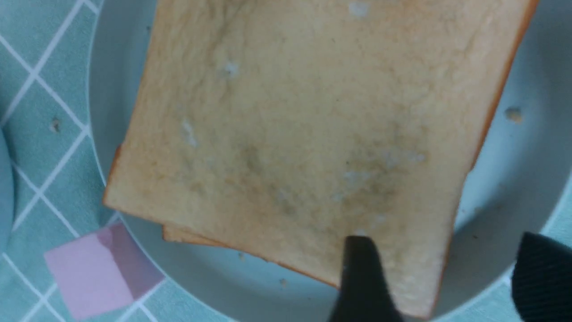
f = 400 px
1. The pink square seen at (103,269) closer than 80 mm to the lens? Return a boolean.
False
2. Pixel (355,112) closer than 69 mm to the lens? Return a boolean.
False
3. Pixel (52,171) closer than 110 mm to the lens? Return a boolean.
False
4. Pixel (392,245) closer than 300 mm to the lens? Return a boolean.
True
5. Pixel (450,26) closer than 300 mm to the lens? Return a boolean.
True
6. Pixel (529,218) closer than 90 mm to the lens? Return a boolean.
False
